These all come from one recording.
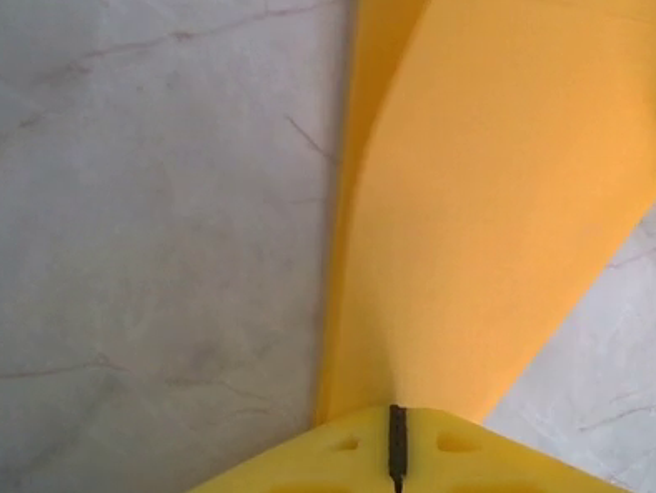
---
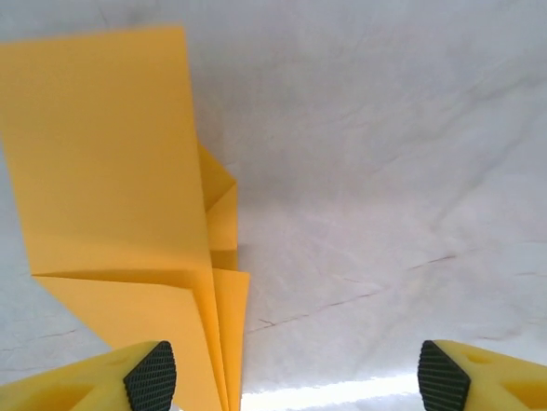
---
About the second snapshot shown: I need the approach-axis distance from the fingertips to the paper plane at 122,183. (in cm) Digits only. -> 6.9
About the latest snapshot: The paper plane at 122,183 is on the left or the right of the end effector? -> left
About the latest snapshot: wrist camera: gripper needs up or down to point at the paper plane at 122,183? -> up
